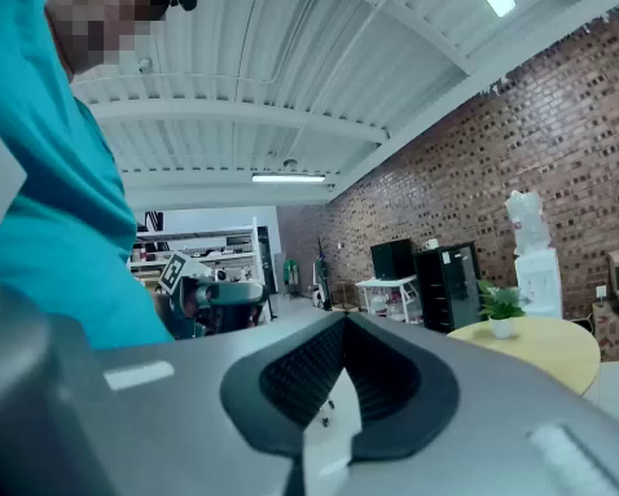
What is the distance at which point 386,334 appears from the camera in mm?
82

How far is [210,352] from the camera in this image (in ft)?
0.24

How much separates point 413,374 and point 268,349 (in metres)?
0.06

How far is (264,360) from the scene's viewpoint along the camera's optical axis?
72 millimetres

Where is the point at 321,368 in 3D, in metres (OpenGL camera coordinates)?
(0.004, -0.060, -0.093)

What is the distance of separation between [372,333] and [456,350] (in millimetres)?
37

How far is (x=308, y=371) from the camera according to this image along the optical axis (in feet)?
0.28

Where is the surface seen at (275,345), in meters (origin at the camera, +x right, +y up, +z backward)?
(-0.015, -0.040, -0.081)

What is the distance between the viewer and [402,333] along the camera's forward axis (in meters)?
0.08

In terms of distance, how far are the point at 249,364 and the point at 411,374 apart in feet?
0.19

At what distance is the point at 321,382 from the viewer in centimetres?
9.4

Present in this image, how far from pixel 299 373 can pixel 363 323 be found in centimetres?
3.8

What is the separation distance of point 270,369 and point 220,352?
2.0 cm

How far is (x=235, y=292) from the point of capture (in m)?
0.26

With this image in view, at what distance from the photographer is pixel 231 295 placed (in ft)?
0.85

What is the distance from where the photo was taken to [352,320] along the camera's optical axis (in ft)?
0.33

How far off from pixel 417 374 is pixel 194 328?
1.012ft

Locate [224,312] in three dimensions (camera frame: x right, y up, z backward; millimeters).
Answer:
(-115, -88, -263)
